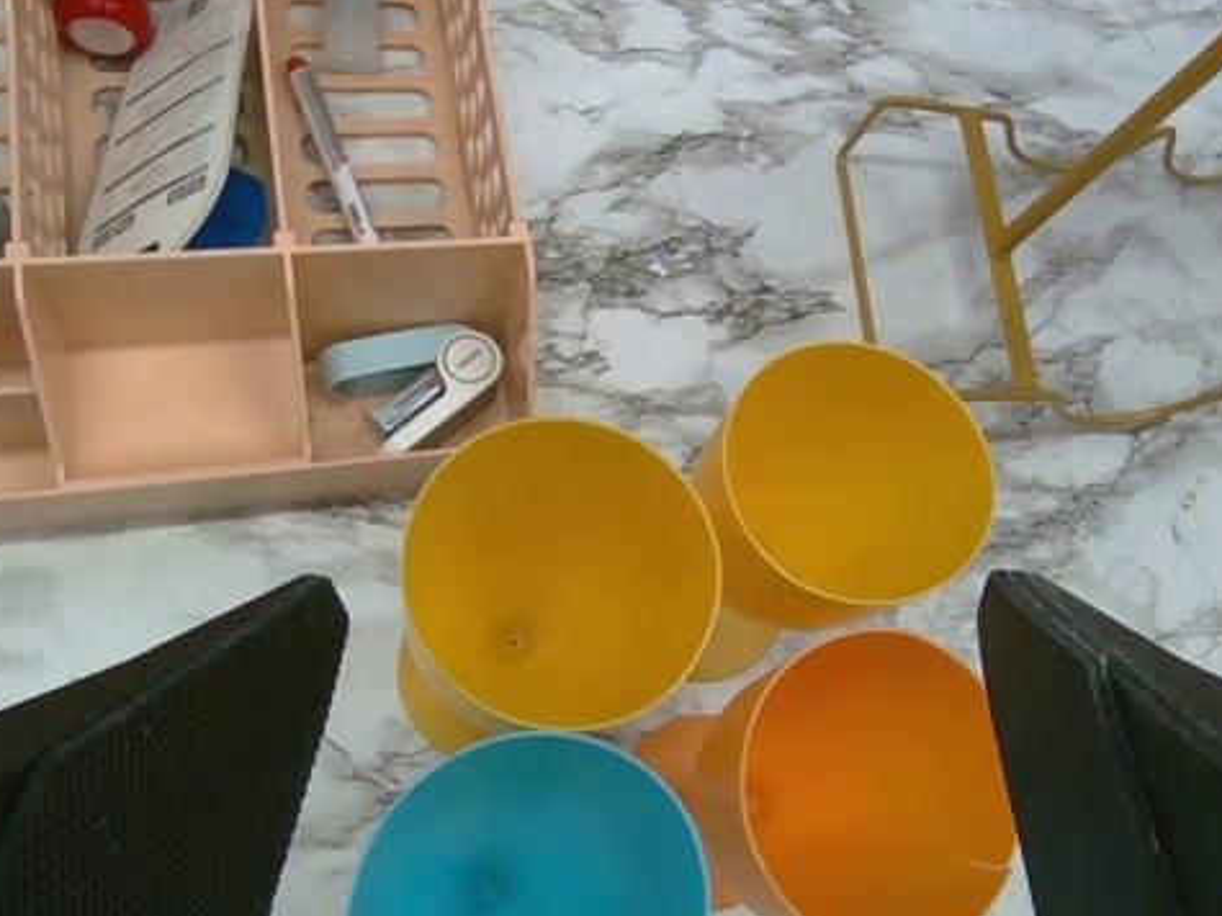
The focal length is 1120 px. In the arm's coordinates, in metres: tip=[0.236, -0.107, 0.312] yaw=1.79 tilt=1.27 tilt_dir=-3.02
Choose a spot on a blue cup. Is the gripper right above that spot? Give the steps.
Blue cup: at (531, 891)
Going straight down, the gripper lands at: (514, 735)
Offset right in the picture ≈ 0.021 m
Offset up in the picture ≈ -0.034 m
Picture right, in the arm's axes = (cos(yaw), sin(yaw)) = (cos(1.79), sin(1.79)) = (-0.217, 0.976)
Picture up, in the arm's axes = (-sin(yaw), cos(yaw)) = (-0.976, -0.217)
Move = offset right × picture right + offset up × picture up = 0.021 × (-0.217, 0.976) + (-0.034) × (-0.976, -0.217) = (0.029, 0.028) m
Goal = tip + move = (0.236, -0.107) + (0.029, 0.028) = (0.265, -0.079) m
Length of the move = √(0.029² + 0.028²) = 0.040 m
Lined up (within 0.02 m)? 0.040 ≥ 0.02, so no
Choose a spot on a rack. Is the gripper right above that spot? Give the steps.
Rack: at (39, 389)
Going straight down, the gripper lands at: (514, 735)
Offset right in the picture ≈ -0.147 m
Offset up in the picture ≈ 0.118 m
Picture right, in the arm's axes = (cos(yaw), sin(yaw)) = (cos(1.79), sin(1.79)) = (-0.217, 0.976)
Picture up, in the arm's axes = (-sin(yaw), cos(yaw)) = (-0.976, -0.217)
Move = offset right × picture right + offset up × picture up = -0.147 × (-0.217, 0.976) + 0.118 × (-0.976, -0.217) = (-0.083, -0.169) m
Goal = tip + move = (0.236, -0.107) + (-0.083, -0.169) = (0.153, -0.276) m
Length of the move = √((-0.083)² + (-0.169)²) = 0.188 m
Lined up (within 0.02 m)? 0.188 ≥ 0.02, so no
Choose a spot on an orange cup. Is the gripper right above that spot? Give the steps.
Orange cup: at (834, 778)
Going straight down, the gripper lands at: (514, 735)
Offset right in the picture ≈ 0.118 m
Offset up in the picture ≈ 0.000 m
Picture right, in the arm's axes = (cos(yaw), sin(yaw)) = (cos(1.79), sin(1.79)) = (-0.217, 0.976)
Picture up, in the arm's axes = (-sin(yaw), cos(yaw)) = (-0.976, -0.217)
Move = offset right × picture right + offset up × picture up = 0.118 × (-0.217, 0.976) + 0.000 × (-0.976, -0.217) = (-0.026, 0.115) m
Goal = tip + move = (0.236, -0.107) + (-0.026, 0.115) = (0.210, 0.008) m
Length of the move = √((-0.026)² + 0.115²) = 0.118 m
Lined up (within 0.02 m)? 0.118 ≥ 0.02, so no
